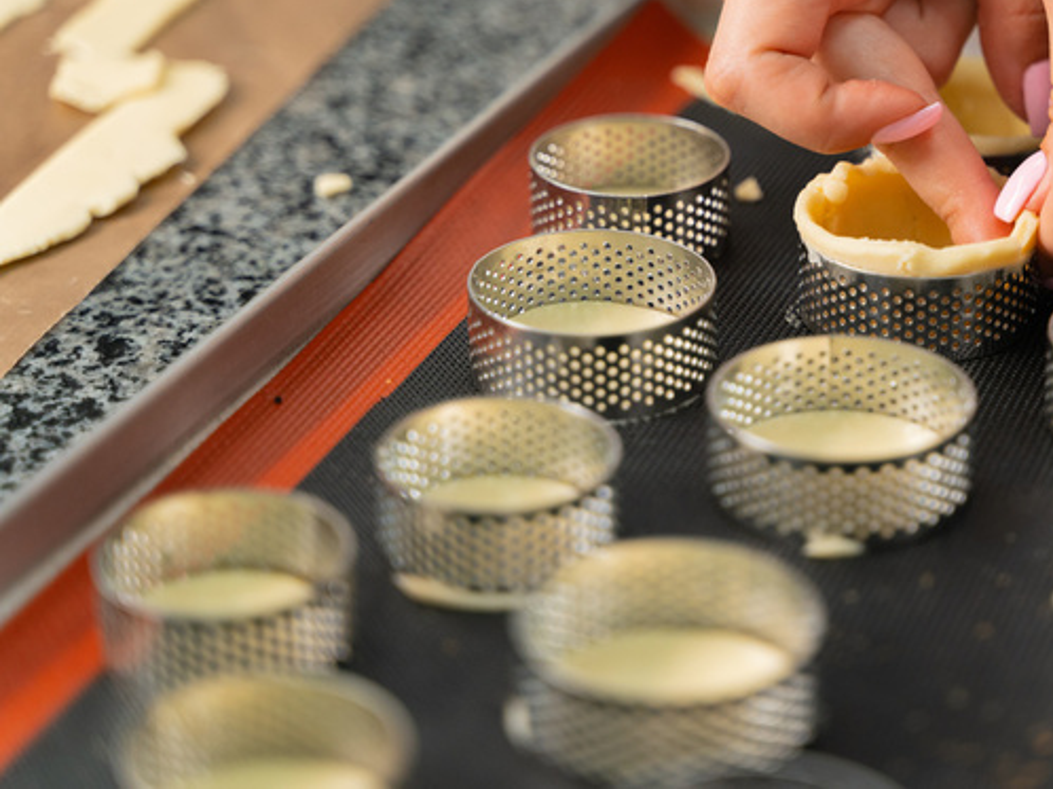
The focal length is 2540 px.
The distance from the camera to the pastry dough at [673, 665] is 53.7 cm.
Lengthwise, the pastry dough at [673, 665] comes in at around 5.0 cm.
